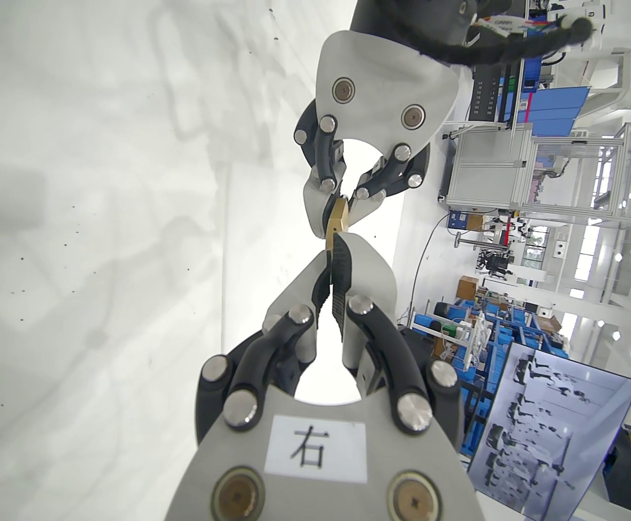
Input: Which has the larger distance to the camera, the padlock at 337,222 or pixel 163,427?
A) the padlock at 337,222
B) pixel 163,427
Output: B
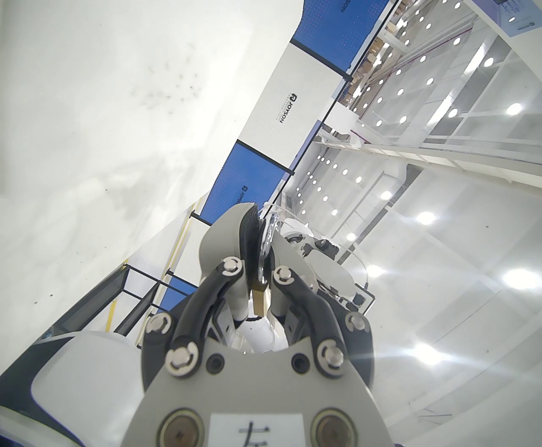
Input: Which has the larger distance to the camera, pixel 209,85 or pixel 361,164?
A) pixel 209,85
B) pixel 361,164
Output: B
